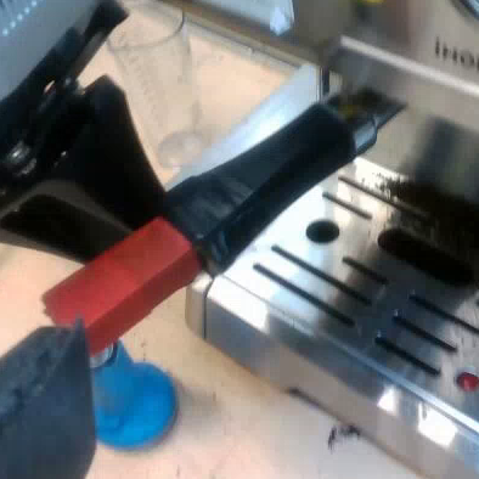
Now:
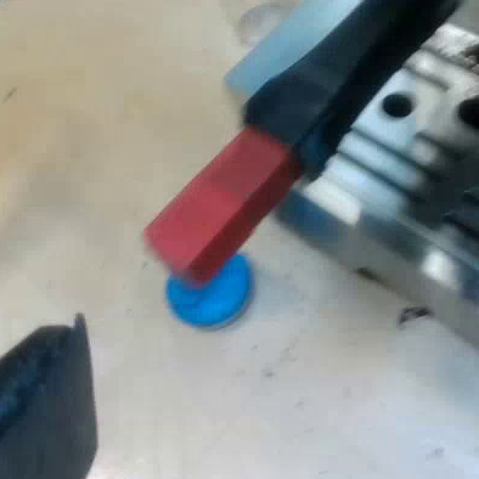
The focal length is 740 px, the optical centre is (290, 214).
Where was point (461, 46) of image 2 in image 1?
[379, 181]
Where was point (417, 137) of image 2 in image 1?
[340, 261]
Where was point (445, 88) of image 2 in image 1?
[365, 217]
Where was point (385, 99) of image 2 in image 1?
[311, 225]
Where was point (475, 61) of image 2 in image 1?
[392, 194]
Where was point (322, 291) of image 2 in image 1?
[249, 412]
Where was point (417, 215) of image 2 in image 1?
[344, 334]
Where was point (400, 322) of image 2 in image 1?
[330, 443]
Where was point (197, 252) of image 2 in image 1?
moved
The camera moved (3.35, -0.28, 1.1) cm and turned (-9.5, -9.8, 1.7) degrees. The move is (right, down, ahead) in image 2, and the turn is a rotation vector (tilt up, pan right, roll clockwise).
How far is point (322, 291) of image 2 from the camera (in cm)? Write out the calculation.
Same point in image 1: (249, 412)
Lens distortion: small
Corrected for the turn = (249, 412) rotated by (9.5, 9.8, -1.7) degrees = (380, 285)
Parallax in x = 380 - 322 = 58 px
Pixels from centre = 380 - 290 = 90 px
Depth = (focal length * move right - pixels from centre * move ahead) / parallax = (740 * 3.35 - 90 * 1.1) / 58 = (2479 - 99) / 58 = 2380 / 58 = 41.0 cm
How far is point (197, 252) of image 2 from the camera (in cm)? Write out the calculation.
Same point in image 1: it moved, so can't triangulate
Depth ~ 21.0 cm
